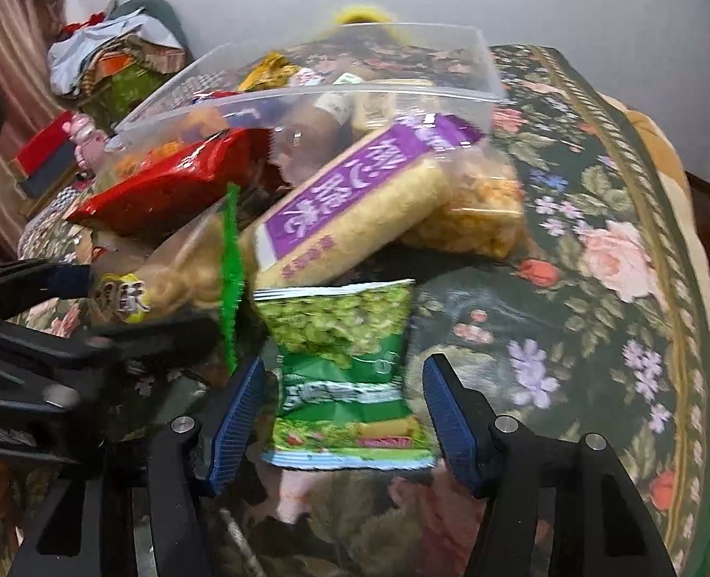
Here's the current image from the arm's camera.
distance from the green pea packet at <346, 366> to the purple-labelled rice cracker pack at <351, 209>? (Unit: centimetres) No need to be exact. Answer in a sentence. The distance of the green pea packet at <346, 366> from the purple-labelled rice cracker pack at <351, 209> is about 5 cm.
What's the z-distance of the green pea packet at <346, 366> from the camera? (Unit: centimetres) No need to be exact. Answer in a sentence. From the viewpoint of this photo, the green pea packet at <346, 366> is 10 cm away.
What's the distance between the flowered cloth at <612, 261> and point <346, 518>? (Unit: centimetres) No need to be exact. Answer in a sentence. Going straight from the flowered cloth at <612, 261> to point <346, 518> covers 17 cm.
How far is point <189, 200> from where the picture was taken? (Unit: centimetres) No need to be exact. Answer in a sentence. The camera is separated from point <189, 200> by 13 cm.
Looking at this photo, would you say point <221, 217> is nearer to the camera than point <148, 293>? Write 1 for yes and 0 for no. 0
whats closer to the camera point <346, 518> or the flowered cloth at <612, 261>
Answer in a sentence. Comparing how far point <346, 518> and the flowered cloth at <612, 261> are from the camera, the nearer is point <346, 518>.
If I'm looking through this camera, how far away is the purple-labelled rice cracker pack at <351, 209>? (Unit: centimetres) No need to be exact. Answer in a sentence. The estimated depth of the purple-labelled rice cracker pack at <351, 209> from the camera is 11 cm.
